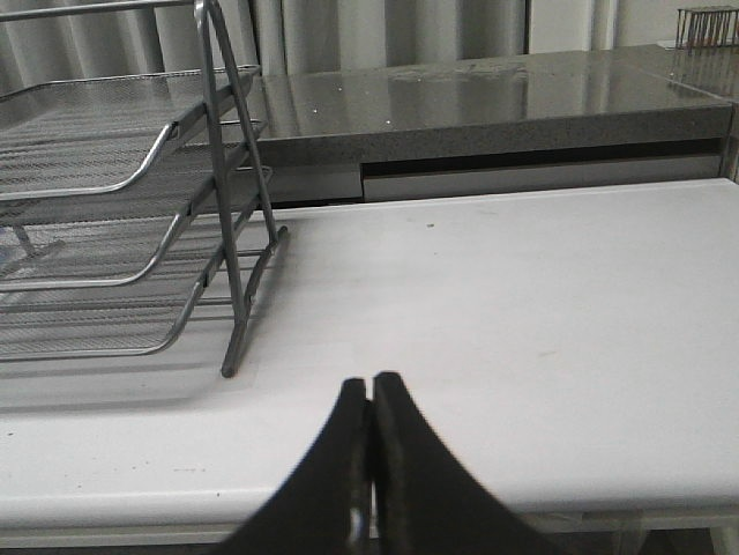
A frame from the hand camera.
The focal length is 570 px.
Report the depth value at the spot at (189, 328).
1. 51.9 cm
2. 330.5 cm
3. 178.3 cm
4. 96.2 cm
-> 1.
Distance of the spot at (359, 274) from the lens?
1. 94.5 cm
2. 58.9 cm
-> 2.
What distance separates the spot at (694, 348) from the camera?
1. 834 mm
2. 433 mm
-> 2.
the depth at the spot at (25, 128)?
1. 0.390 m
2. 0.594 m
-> 2.
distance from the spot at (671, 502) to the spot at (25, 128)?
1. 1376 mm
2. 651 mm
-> 2.
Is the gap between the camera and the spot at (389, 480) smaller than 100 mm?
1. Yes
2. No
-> 1.
